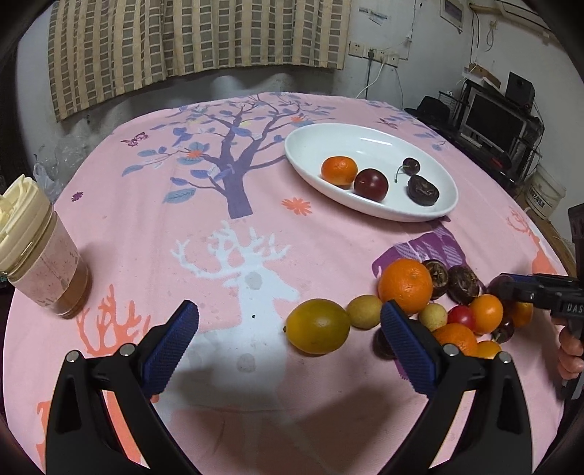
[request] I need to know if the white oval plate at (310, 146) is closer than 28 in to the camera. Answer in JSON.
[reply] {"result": true}
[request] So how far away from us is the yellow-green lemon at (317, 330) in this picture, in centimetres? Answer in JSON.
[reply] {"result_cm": 12.4}
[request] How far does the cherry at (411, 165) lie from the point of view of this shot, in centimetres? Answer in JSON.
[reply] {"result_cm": 29.3}
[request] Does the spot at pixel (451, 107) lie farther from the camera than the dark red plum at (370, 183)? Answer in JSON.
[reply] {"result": true}
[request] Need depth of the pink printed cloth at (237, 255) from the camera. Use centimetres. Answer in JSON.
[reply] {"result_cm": 19.2}
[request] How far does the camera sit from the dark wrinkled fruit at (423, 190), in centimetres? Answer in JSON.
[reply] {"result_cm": 24.3}
